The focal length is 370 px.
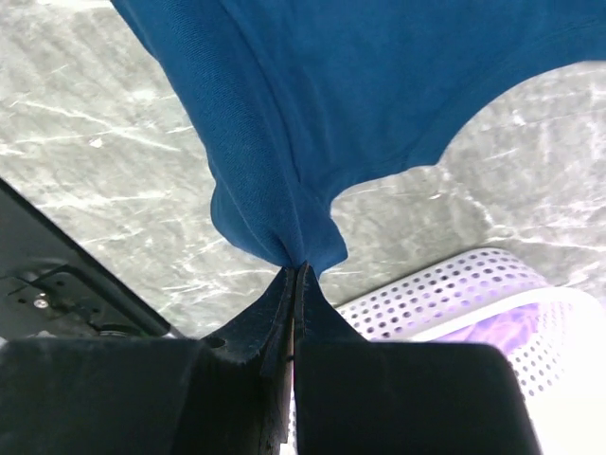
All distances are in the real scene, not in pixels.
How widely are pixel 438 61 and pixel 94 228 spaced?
0.28 m

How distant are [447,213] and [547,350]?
0.754 feet

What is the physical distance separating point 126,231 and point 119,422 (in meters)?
0.30

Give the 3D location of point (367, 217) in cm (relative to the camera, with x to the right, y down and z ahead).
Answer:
(4.9, -0.7, 32.2)

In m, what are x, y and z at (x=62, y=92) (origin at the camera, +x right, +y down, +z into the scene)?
(-0.154, -0.083, 0.228)

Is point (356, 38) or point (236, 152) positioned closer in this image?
point (236, 152)

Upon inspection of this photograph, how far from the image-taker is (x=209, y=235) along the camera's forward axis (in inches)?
12.22

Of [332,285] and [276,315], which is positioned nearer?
[276,315]

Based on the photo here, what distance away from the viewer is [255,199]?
153mm

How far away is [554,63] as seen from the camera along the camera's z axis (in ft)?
0.85

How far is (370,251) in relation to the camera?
0.35m

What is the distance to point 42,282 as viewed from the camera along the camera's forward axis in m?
0.31

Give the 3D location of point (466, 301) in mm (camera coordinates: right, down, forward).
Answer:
(128, 62, 304)

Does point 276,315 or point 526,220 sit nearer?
point 276,315

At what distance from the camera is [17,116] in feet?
0.76

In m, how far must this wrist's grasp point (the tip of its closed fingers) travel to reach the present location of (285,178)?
0.04

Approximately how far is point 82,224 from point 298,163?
17.6 cm

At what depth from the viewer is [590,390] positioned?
0.42 meters

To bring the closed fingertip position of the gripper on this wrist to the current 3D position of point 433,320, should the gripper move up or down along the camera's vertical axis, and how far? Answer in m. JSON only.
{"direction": "down", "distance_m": 0.059}

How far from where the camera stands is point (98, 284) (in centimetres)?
32.5

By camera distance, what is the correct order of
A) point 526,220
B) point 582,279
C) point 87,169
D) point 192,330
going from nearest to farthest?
point 87,169 → point 526,220 → point 192,330 → point 582,279

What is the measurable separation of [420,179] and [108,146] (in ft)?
0.77

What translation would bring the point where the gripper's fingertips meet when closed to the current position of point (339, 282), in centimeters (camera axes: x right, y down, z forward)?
(3.4, 3.8, 21.7)

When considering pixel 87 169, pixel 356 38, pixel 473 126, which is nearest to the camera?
pixel 356 38

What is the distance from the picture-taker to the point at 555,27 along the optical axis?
9.62 inches

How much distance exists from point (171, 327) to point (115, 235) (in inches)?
4.93

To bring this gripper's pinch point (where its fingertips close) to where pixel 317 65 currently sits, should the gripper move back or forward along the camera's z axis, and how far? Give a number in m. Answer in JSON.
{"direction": "forward", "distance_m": 0.085}
